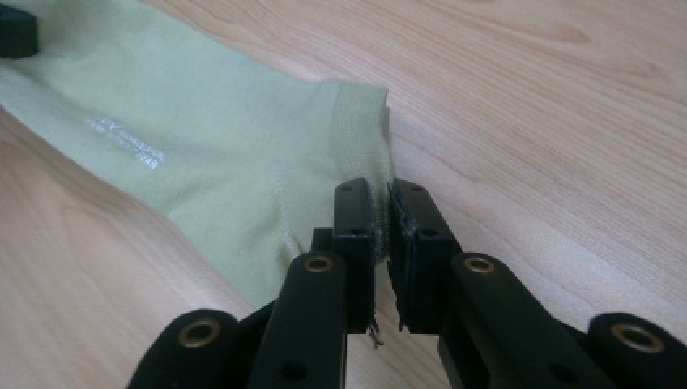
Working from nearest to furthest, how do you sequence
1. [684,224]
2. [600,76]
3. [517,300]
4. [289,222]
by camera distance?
[517,300]
[289,222]
[684,224]
[600,76]

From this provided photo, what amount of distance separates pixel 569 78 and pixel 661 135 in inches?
1.79

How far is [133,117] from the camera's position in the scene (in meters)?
0.15

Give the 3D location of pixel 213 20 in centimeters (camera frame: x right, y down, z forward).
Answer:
(-7.4, -9.9, 20.0)

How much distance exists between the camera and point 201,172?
0.14 m

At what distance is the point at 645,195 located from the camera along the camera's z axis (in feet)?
0.48

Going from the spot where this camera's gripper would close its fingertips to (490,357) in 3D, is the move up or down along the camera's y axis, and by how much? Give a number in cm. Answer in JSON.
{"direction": "down", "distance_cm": 1.9}

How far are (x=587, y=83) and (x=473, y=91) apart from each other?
53 millimetres

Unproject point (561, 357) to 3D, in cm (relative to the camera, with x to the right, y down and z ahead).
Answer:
(3.1, 2.3, 4.9)

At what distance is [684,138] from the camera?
0.503ft

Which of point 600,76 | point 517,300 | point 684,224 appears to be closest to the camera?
point 517,300

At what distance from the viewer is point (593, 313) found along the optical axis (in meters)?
0.13

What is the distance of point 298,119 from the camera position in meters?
0.14

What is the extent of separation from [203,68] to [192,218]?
7.3cm

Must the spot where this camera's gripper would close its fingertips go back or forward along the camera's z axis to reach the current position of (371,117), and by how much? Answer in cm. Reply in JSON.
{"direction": "forward", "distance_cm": 2.0}

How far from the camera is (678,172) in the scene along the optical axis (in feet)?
0.49

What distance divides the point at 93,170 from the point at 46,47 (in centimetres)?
7.9

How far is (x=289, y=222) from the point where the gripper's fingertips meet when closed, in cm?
2.9

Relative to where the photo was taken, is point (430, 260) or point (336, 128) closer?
point (430, 260)

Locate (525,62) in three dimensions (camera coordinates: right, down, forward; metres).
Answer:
(0.090, -0.065, 0.172)

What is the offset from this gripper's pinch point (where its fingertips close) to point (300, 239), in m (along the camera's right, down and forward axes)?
(-0.023, 0.009, 0.006)

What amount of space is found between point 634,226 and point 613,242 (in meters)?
0.01

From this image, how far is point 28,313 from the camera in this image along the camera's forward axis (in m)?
0.15

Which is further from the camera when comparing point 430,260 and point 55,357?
point 55,357

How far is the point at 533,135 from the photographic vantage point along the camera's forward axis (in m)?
0.16

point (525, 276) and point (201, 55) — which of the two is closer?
point (525, 276)

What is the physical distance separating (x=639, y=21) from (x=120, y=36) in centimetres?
25.4
